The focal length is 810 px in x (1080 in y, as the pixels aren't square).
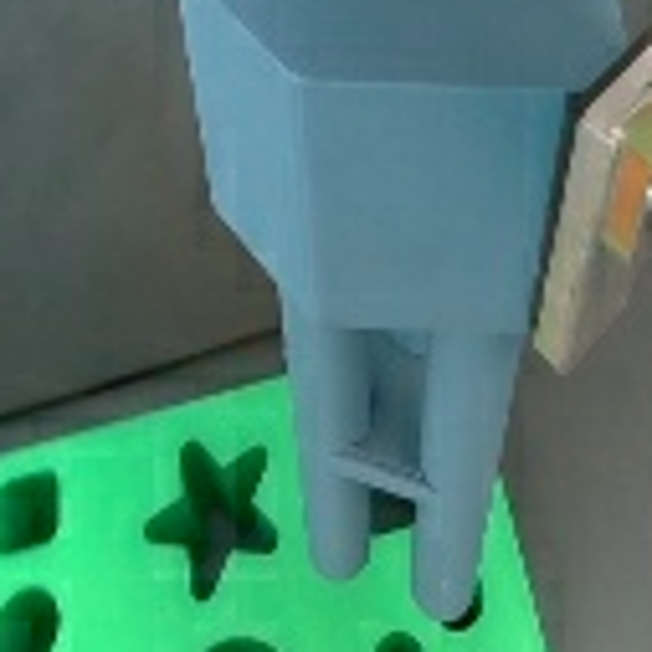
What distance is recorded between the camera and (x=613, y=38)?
0.13 meters

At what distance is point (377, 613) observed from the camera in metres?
0.32

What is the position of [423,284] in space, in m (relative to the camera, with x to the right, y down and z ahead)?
(0.019, -0.006, 0.152)

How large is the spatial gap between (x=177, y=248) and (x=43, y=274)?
0.07m

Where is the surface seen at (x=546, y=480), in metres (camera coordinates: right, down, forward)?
(0.109, 0.057, 0.389)

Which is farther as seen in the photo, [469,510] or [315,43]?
[469,510]

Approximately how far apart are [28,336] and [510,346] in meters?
0.32

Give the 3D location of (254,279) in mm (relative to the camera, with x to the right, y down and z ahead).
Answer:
(-37, -18, 428)

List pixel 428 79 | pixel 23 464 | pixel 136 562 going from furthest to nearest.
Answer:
pixel 23 464, pixel 136 562, pixel 428 79

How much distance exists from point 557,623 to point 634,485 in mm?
68

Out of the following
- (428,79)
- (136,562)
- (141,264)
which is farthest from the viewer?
(141,264)

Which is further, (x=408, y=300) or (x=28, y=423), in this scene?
(x=28, y=423)

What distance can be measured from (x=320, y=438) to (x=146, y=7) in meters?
0.25

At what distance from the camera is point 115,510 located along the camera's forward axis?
346 mm

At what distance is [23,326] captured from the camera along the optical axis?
42.0 centimetres

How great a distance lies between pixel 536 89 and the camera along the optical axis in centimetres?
12.1

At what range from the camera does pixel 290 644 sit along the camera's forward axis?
1.031 feet

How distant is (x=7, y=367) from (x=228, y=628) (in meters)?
0.18

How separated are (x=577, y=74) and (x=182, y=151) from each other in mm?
315

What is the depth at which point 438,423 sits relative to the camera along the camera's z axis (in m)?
0.18

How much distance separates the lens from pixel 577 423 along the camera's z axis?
0.40 m

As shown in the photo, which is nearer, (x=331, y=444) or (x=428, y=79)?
(x=428, y=79)

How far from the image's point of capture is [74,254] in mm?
418
